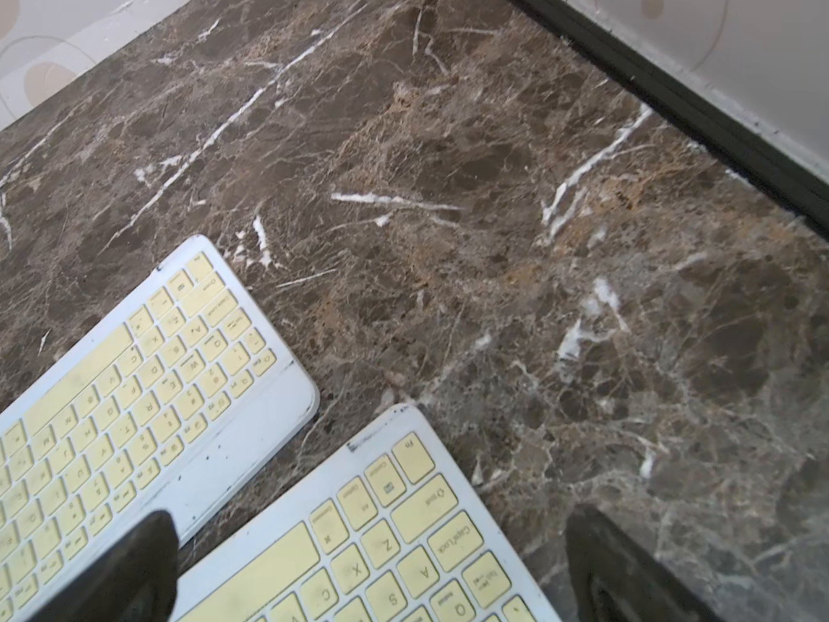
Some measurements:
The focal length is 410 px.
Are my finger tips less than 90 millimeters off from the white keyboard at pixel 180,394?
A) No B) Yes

A) No

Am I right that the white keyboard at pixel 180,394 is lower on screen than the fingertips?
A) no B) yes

A) no

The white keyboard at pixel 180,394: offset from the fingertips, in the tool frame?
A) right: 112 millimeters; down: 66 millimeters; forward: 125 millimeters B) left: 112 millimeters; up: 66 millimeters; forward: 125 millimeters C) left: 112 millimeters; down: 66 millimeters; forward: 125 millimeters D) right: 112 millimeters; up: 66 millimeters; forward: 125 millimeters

C) left: 112 millimeters; down: 66 millimeters; forward: 125 millimeters

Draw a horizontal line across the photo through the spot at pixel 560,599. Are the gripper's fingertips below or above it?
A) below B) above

B) above

